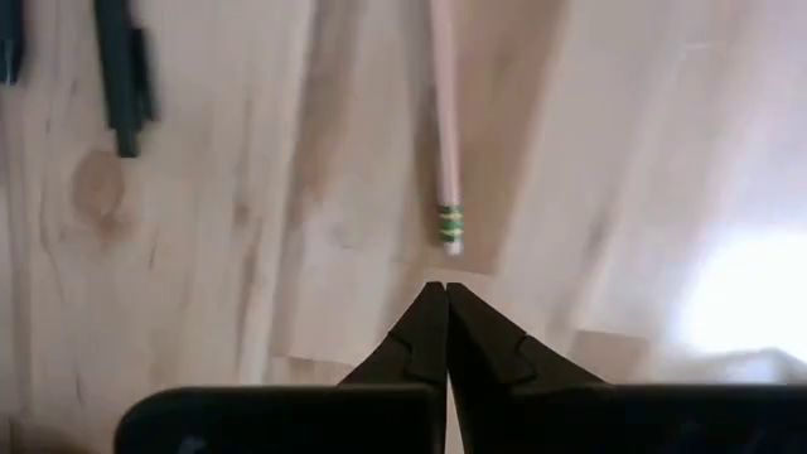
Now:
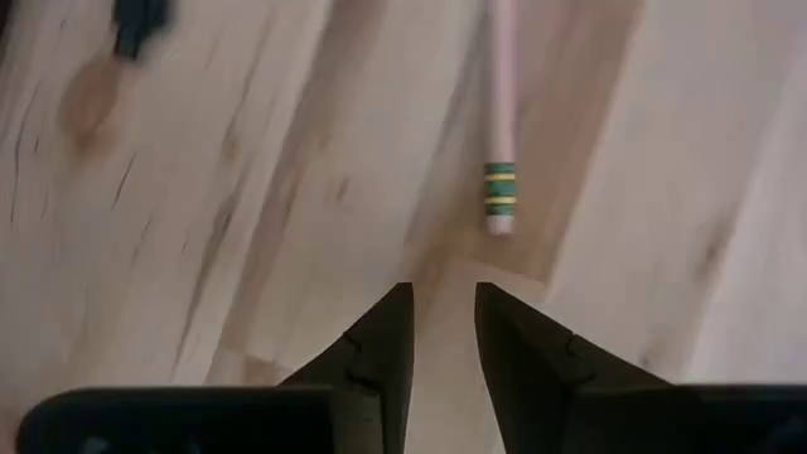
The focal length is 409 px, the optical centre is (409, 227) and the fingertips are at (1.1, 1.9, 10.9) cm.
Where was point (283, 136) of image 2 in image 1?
[283, 198]
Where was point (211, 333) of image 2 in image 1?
[259, 346]
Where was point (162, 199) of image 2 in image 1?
[192, 260]
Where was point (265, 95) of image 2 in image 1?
[261, 166]
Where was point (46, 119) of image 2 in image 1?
[63, 212]
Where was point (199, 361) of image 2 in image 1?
[255, 365]
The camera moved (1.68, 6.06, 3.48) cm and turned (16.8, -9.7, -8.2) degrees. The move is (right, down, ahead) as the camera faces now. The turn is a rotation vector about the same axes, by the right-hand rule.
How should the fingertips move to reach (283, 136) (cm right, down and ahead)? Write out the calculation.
Match in image 1: (283, 198)
Lens distortion: small
Without the rotation = (283, 198) rotated by (-16.8, 9.7, 8.2) degrees = (351, 306)
Parallax in y = 306 - 136 = 170 px
Pixels from centre = 306 - 227 = 79 px
Depth = (focal length × move down - pixels from centre × move ahead) / parallax = (409 × 6.06 - 79 × 3.48) / 170 = (2478.54 - 274.92) / 170 = 2203.62 / 170 = 13.0 cm
Right of the camera = (x - centre x) × depth / focal length = (283 - 409) × 13.0 / 409 = -4.0 cm
Down from the camera = (y - centre y) × depth / focal length = (136 - 227) × 13.0 / 409 = -2.9 cm
Offset = (right, down, depth) - fingertips = (-4.0, -2.9, 13.0) - (1.1, 1.9, 10.9) = (-5.1, -4.8, 2.1) cm
Between the fingers? no
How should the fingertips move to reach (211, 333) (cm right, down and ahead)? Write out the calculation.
Match in image 1: (259, 346)
Lens distortion: small
Without the rotation = (259, 346) rotated by (-16.8, 9.7, 8.2) degrees = (294, 461)
Parallax in y = 461 - 333 = 128 px
Pixels from centre = 461 - 227 = 234 px
Depth = (focal length × move down - pixels from centre × move ahead) / parallax = (409 × 6.06 - 234 × 3.48) / 128 = (2478.54 - 814.32) / 128 = 1664.22 / 128 = 13.0 cm
Right of the camera = (x - centre x) × depth / focal length = (211 - 409) × 13.0 / 409 = -6.3 cm
Down from the camera = (y - centre y) × depth / focal length = (333 - 227) × 13.0 / 409 = 3.4 cm
Offset = (right, down, depth) - fingertips = (-6.3, 3.4, 13.0) - (1.1, 1.9, 10.9) = (-7.4, 1.5, 2.1) cm
Between the fingers? no
